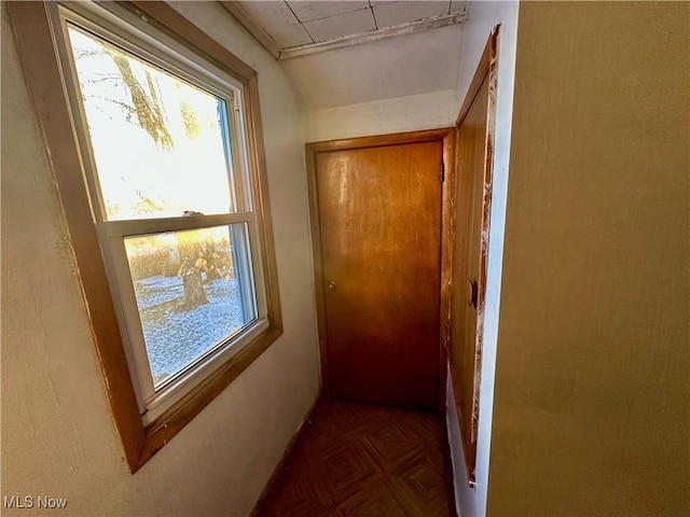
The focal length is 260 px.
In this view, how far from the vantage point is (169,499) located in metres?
0.83

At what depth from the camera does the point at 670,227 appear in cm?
48

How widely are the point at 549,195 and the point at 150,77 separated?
120cm

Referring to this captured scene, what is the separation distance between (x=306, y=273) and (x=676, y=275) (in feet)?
5.20

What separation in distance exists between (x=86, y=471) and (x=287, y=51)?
5.84 ft

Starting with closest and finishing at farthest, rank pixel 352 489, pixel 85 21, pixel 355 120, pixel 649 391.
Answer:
pixel 649 391
pixel 85 21
pixel 352 489
pixel 355 120

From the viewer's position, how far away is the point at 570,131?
1.59 feet

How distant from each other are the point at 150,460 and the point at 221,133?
4.04 feet

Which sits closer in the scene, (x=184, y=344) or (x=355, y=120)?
(x=184, y=344)

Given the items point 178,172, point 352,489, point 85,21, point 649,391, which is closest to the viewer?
point 649,391

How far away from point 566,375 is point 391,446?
1410mm

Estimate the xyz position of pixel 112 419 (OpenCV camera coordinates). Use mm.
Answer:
(-609, 423, 680)

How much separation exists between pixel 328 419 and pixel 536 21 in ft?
7.02

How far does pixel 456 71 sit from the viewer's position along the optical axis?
1388 millimetres

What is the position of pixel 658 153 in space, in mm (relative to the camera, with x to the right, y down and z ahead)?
(563, -189, 466)

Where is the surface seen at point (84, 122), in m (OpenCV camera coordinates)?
(-0.66, -0.35, 0.66)

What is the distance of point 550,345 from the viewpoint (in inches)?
21.9

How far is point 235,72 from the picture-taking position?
111 cm

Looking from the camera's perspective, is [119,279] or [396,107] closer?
[119,279]

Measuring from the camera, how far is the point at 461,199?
1189 mm

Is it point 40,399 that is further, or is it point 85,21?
point 85,21

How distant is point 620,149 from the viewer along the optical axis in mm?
475

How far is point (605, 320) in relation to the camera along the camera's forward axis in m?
0.53
